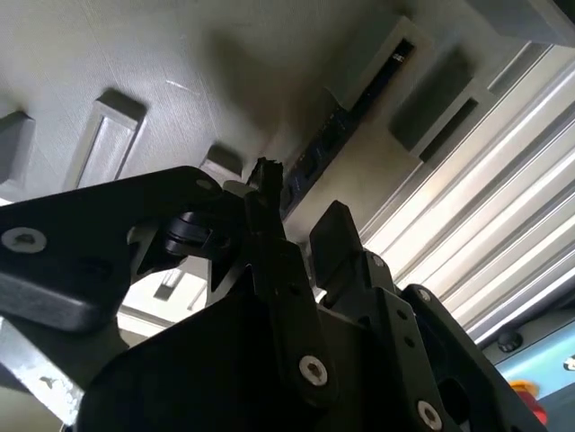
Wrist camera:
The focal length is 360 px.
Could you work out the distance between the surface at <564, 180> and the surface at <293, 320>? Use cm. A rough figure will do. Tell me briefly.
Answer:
About 19 centimeters.
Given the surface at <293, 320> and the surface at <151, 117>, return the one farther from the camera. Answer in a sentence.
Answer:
The surface at <151, 117> is further away.
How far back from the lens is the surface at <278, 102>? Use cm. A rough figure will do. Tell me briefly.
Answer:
Approximately 15 centimeters.
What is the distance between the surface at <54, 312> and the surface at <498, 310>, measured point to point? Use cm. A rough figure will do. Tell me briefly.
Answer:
roughly 27 centimeters
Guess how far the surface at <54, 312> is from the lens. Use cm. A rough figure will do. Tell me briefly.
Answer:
Approximately 6 centimeters.
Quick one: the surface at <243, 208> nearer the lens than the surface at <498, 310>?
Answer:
Yes.
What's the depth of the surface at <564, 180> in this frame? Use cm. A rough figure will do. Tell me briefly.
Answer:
19 centimeters.
